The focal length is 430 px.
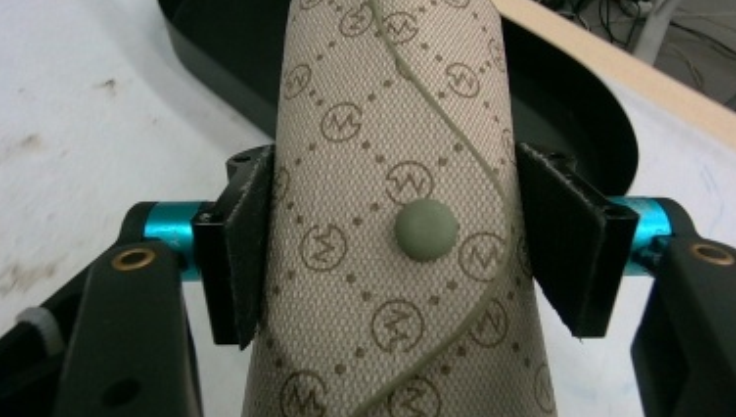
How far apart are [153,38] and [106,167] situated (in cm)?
10.1

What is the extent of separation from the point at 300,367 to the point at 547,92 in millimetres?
245

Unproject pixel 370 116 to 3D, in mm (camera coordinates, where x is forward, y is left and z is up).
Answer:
(88, -1, 19)

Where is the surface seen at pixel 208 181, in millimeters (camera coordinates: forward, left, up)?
(208, 79, 14)

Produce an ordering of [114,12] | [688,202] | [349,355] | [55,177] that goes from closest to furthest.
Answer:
[349,355] < [55,177] < [688,202] < [114,12]

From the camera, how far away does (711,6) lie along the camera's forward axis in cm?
161.3

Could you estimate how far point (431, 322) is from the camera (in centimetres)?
7.5

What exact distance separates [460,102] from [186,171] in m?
0.16

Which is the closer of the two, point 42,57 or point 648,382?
point 648,382

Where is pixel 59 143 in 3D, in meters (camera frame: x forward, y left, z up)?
(0.209, 0.155, 0.033)

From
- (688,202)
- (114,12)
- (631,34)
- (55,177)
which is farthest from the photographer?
(631,34)

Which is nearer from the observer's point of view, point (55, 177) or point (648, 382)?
point (648, 382)

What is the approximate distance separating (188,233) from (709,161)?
0.982ft

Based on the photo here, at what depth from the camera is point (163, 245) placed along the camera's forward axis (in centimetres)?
7.2

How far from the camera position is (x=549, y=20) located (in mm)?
341

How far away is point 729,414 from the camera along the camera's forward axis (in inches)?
2.02

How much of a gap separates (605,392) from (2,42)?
363 millimetres

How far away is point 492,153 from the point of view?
8.9cm

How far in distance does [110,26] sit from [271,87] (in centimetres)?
11.3

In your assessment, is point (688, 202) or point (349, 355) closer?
point (349, 355)

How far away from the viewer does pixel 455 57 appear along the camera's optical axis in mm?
94

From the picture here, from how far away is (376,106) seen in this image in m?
0.09

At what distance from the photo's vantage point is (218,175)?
0.21 meters
